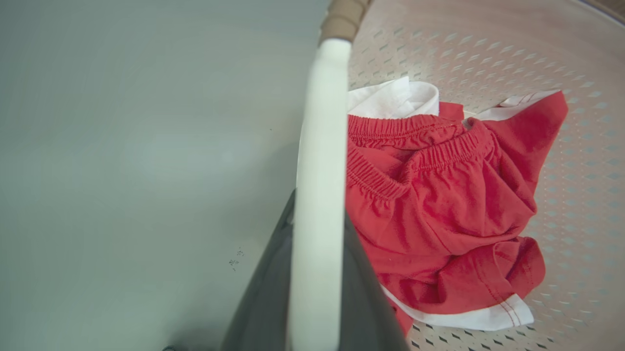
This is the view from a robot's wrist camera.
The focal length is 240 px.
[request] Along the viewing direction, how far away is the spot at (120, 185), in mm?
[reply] ~268 mm
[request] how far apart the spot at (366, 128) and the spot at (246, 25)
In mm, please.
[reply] ~249 mm
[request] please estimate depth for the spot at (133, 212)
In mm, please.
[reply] ~268 mm
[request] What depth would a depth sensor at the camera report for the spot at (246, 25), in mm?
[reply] ~306 mm
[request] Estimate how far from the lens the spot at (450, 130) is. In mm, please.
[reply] ~174 mm
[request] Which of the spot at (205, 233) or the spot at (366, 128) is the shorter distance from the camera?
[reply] the spot at (366, 128)
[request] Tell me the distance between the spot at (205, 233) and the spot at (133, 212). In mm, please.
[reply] ~86 mm
